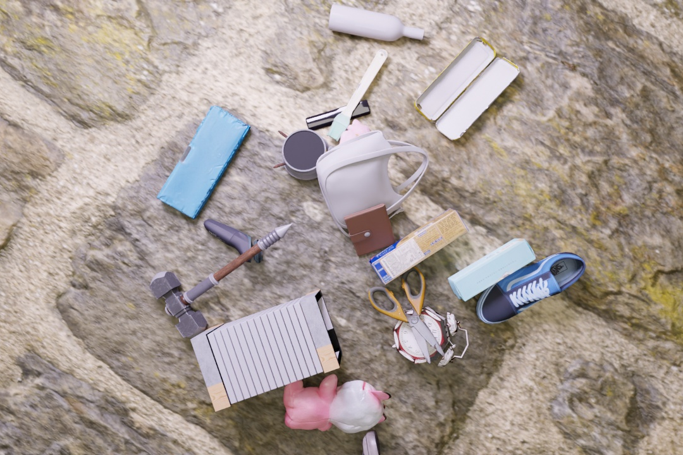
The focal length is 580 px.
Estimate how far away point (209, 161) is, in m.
1.179
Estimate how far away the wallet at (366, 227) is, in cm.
118.3
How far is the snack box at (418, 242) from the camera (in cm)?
120.0
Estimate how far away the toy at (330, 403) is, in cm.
116.9
